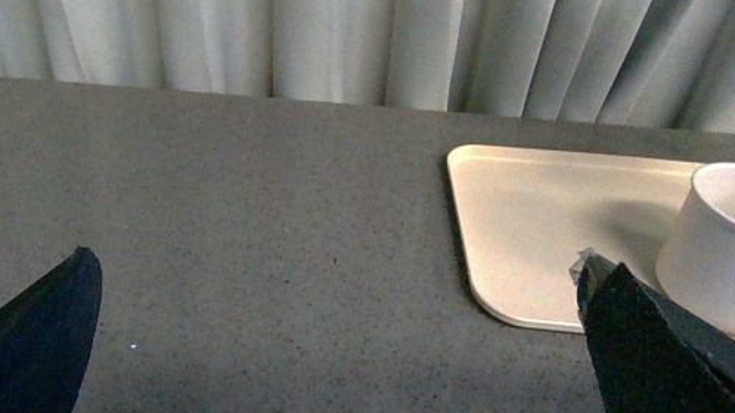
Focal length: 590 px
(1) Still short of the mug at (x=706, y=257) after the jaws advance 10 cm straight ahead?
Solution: Yes.
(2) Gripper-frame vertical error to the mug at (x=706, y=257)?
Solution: 17.4 cm down.
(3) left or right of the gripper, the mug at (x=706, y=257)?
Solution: Right.
